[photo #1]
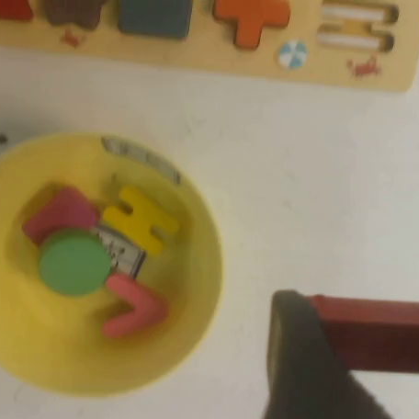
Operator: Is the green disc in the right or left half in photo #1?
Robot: left
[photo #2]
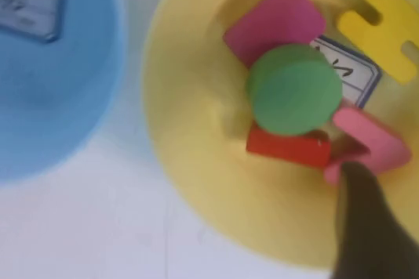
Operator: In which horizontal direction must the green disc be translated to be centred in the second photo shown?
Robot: left
